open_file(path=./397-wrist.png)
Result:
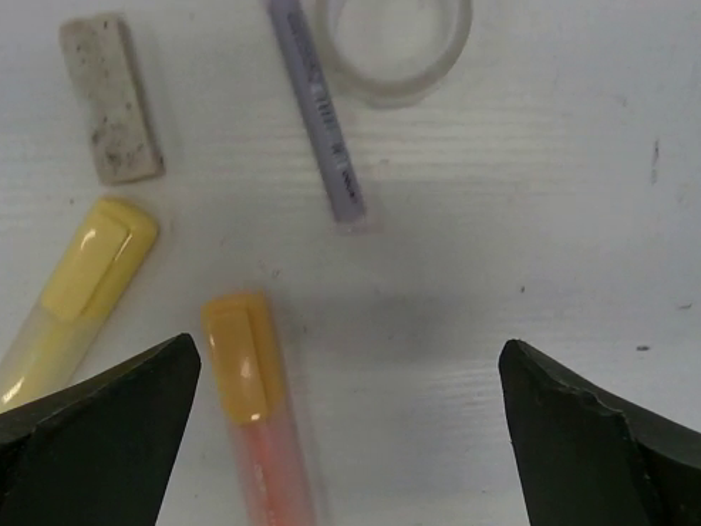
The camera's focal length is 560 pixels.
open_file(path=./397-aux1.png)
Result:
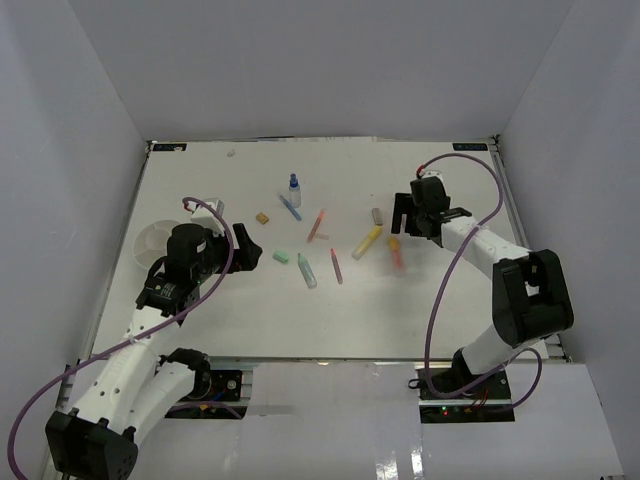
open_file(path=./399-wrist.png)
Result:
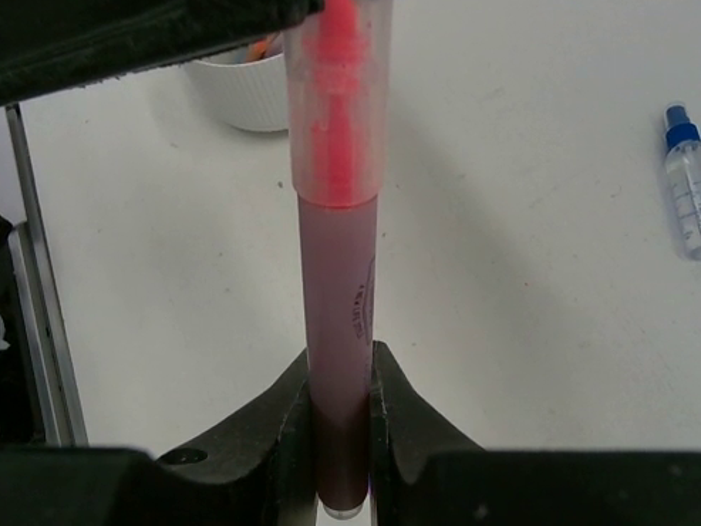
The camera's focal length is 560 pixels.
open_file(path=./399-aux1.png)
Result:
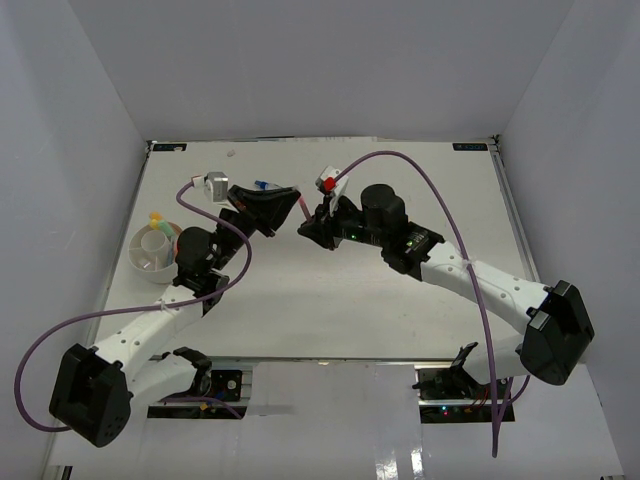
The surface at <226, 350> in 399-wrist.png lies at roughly 42.3 centimetres from the camera.
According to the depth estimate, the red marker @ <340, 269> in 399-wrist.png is 8.1 centimetres from the camera.
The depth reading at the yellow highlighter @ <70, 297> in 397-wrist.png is 19.6 centimetres.
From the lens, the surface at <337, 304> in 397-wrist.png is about 20.7 centimetres away.
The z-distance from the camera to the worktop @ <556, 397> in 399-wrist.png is 36.5 centimetres.
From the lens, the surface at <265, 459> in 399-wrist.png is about 7.2 centimetres away.
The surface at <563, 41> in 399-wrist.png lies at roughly 51.3 centimetres from the camera.
